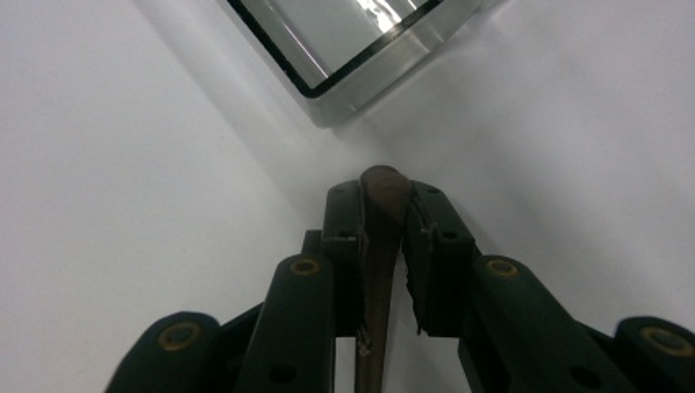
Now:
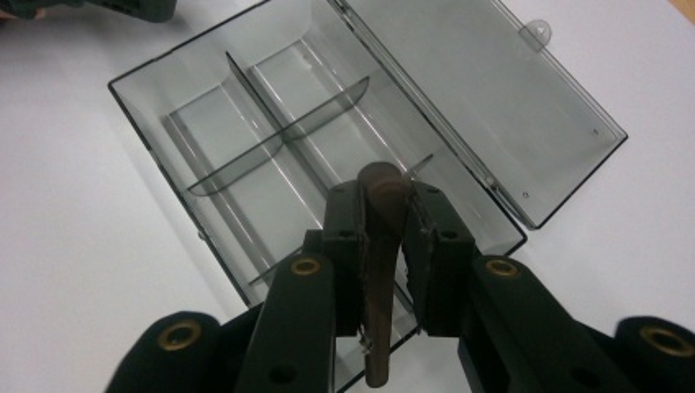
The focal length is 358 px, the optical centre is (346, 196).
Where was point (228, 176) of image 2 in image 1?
out of view
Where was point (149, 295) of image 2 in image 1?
[40, 24]
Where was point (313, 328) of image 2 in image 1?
on the gripper
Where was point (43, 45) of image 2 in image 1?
out of view
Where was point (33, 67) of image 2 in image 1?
out of view
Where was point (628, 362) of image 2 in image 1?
on the gripper
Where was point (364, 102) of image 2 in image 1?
out of view
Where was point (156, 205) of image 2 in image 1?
out of view
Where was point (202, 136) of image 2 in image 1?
out of view
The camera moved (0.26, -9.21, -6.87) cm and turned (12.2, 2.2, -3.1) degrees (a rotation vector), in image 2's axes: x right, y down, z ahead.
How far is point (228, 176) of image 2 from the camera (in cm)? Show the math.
In image 1: out of view, so can't triangulate
Estimated depth ≈ 19.9 cm
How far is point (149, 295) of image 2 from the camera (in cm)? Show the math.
In image 1: (40, 24)
Lens distortion: small
Without the rotation = (40, 24) rotated by (-12.2, -2.2, 3.1) degrees = (49, 91)
Shift in y = 91 - 295 = -204 px
Pixels from centre = 91 - 196 = -105 px
Depth = (focal length · move down - pixels from centre · move ahead) / shift = (358 · (-9.21) - (-105) · (-6.87)) / (-204) = (-3297.18 - 721.35) / (-204) = -4018.53 / (-204) = 19.7 cm
